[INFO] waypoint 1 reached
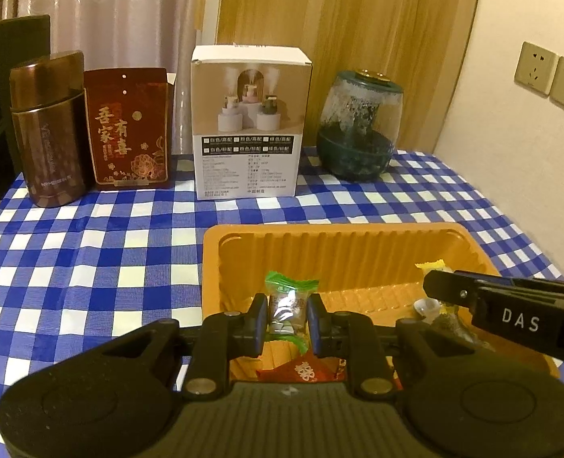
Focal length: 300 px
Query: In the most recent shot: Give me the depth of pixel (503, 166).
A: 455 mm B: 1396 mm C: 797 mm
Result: A
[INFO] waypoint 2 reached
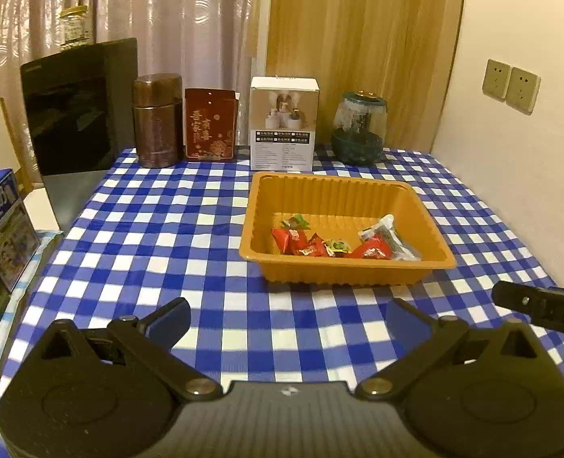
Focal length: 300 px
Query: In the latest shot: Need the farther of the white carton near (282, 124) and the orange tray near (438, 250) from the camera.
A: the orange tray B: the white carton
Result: B
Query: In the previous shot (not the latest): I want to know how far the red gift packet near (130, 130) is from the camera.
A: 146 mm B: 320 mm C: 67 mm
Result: B
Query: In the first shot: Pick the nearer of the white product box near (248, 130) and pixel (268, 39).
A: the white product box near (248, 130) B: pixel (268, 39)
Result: A
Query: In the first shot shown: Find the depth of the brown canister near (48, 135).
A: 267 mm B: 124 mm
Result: A
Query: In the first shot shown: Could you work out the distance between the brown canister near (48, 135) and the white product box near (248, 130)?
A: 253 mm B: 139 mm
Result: A
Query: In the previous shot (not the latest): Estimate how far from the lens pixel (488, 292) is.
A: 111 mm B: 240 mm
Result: A
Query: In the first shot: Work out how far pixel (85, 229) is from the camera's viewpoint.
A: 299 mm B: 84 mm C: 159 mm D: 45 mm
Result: A
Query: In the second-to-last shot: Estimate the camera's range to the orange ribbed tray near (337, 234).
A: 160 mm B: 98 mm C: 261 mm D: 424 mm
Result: C
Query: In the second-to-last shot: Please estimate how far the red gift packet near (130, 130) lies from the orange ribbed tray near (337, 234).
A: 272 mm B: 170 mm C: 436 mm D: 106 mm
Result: A
